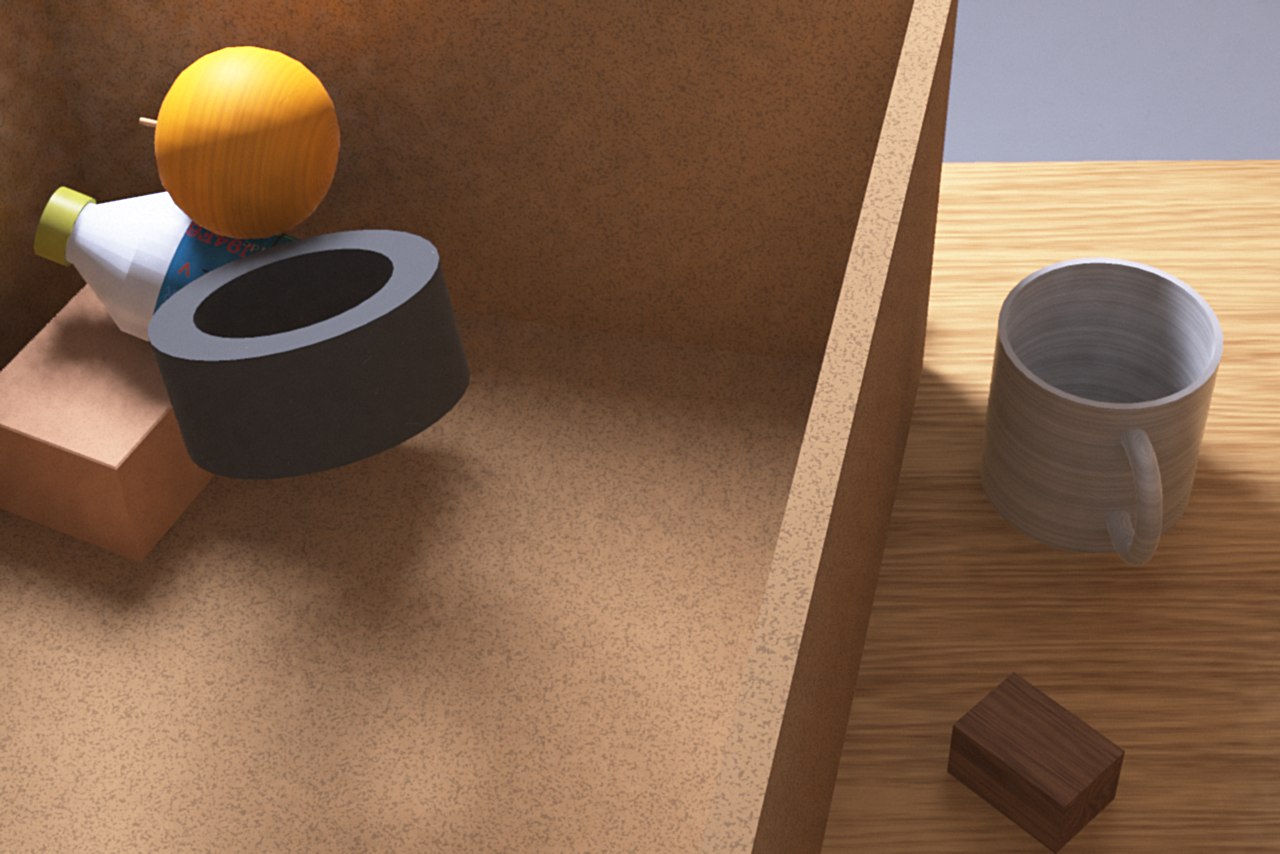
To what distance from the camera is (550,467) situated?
3.226 feet

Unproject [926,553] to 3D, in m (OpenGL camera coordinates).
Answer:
(0.119, -0.052, -0.949)

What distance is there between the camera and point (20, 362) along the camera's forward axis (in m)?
0.952

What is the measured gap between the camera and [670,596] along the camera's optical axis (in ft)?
3.055

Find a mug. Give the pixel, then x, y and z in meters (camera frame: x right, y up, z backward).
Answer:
(1090,447), at (0.178, -0.008, -0.905)

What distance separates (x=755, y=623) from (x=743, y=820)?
329 millimetres

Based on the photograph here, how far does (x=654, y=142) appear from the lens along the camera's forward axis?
958 mm

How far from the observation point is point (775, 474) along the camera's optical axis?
97.8 cm

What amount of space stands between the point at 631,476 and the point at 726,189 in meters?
0.128

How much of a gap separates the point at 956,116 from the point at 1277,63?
0.378 meters

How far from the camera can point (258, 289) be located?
87.7 centimetres

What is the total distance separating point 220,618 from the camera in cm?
92.7

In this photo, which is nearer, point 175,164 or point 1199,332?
point 175,164

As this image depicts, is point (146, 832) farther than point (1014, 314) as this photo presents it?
No

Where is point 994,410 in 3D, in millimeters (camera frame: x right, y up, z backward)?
(145, 7, -940)

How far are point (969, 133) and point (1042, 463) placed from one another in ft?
5.286

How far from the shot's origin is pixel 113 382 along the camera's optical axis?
3.092 ft

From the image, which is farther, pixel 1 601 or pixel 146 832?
pixel 1 601
